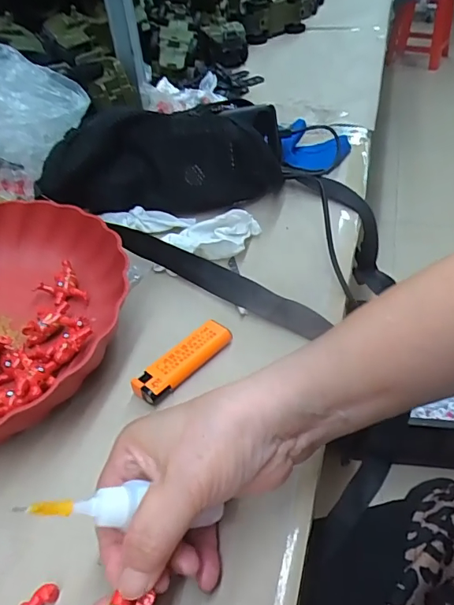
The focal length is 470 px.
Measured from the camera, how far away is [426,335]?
0.854 feet

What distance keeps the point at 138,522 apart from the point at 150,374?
0.430 ft

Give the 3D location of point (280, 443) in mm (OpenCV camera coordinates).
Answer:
(26, 70, 232)

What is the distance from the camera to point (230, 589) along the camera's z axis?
240 millimetres

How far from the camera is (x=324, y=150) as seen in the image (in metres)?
0.580

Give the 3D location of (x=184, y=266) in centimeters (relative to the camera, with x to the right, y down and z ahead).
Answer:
(-3.8, -3.1, 40.9)

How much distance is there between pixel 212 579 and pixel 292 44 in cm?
113.4

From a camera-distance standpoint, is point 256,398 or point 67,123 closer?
point 256,398

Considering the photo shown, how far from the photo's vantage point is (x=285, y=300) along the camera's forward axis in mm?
381

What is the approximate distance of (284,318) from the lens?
370 mm

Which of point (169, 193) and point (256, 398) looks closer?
point (256, 398)

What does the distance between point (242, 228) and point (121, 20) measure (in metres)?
0.454

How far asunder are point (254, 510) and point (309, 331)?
0.472 feet

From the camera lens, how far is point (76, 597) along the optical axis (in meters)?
0.238

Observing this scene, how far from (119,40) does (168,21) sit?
284 millimetres

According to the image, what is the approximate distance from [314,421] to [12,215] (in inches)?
13.36

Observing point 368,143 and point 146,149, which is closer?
point 146,149

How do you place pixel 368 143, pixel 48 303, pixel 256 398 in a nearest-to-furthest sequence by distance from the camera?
pixel 256 398 < pixel 48 303 < pixel 368 143

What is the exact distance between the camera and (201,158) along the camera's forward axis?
0.463 metres

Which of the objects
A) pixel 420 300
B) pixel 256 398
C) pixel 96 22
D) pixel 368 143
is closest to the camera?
pixel 256 398

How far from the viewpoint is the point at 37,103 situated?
0.431 metres

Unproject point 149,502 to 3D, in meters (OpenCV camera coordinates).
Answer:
(-0.034, 0.088, 0.206)

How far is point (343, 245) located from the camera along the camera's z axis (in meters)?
0.463
